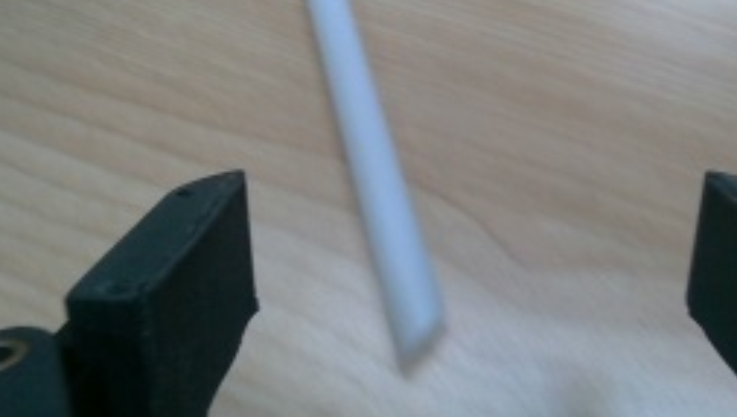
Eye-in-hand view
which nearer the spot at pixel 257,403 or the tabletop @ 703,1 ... spot at pixel 257,403
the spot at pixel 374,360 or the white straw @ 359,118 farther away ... white straw @ 359,118
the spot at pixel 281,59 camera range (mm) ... 190
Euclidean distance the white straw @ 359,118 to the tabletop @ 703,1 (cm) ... 12
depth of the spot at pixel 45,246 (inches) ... 7
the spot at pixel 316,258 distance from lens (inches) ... 6
